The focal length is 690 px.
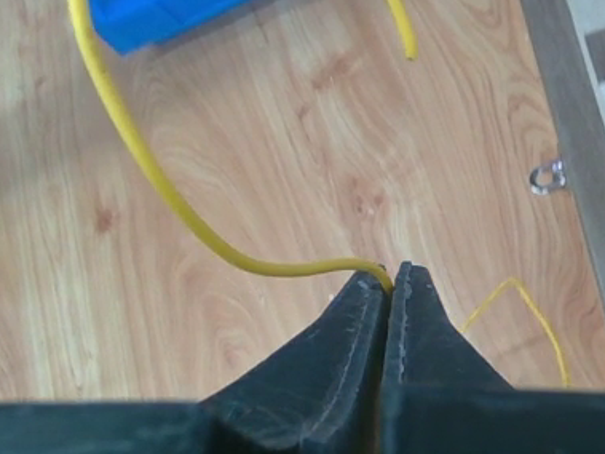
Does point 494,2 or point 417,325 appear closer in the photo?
point 417,325

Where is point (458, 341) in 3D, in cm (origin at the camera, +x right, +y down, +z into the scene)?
(2.3, 1.7, 9.8)

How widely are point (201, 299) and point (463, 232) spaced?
15.3cm

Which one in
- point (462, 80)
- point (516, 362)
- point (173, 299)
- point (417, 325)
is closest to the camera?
point (417, 325)

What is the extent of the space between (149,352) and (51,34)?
25.7 centimetres

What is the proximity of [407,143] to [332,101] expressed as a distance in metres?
0.057

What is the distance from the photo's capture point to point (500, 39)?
0.380m

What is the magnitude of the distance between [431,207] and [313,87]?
11.1 centimetres

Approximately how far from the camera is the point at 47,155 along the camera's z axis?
0.485 meters

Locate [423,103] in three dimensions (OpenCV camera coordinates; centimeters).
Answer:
(7.0, -7.1, 38.7)

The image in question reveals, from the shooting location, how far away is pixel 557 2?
347 millimetres

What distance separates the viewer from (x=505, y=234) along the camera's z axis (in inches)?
13.54

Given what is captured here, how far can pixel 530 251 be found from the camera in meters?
0.336

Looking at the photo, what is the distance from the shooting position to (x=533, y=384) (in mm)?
316

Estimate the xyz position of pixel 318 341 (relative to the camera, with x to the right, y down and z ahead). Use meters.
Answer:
(0.003, 0.016, 0.101)

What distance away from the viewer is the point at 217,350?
38.9 cm

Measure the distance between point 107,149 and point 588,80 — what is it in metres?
0.302

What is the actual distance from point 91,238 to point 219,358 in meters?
0.122

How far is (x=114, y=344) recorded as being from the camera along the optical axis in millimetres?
416

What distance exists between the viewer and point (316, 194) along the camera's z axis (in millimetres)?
395

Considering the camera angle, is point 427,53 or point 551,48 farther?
point 427,53

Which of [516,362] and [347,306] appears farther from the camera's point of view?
[516,362]

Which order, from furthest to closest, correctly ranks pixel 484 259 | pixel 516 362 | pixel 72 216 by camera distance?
pixel 72 216 > pixel 484 259 > pixel 516 362
